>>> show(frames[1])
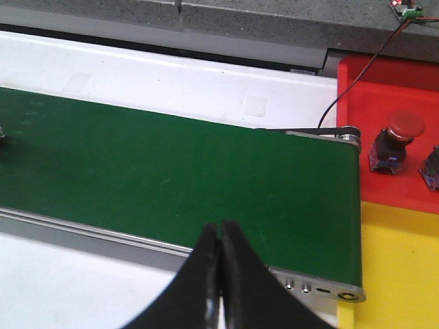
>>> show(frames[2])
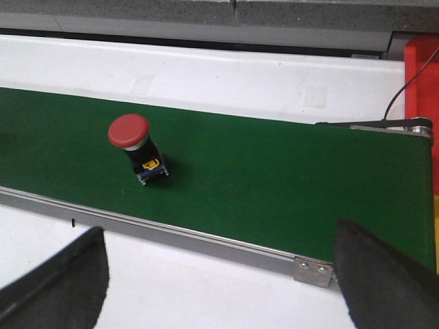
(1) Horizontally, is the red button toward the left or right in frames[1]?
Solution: right
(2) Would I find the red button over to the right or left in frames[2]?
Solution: left
